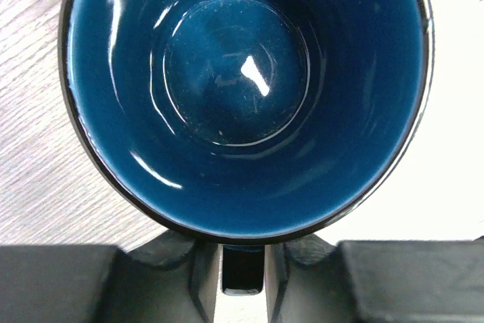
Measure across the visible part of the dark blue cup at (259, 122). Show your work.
Real size: about 8.9 cm
Endpoints: (73, 122), (418, 122)
Size in pixels = 418 - 73 = 345 px
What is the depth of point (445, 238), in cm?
20.8
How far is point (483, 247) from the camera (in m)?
0.034
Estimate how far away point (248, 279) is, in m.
0.095
